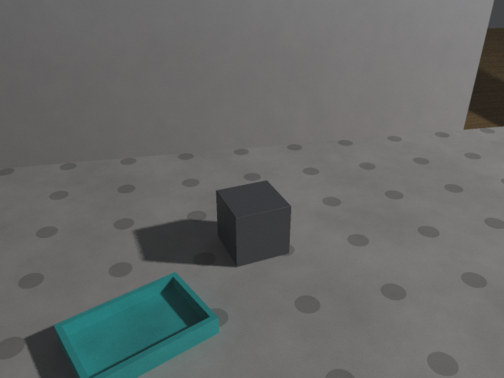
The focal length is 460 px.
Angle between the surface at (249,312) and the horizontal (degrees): 0
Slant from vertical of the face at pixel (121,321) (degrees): 90
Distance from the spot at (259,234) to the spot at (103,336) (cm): 10.9
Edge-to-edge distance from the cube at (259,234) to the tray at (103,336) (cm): 4.0
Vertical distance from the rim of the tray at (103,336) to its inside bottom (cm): 0.8
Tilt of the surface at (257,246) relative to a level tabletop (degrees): 90
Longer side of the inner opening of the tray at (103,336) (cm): 6.6
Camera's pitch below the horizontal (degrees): 29
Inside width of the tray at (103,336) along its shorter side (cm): 4.1
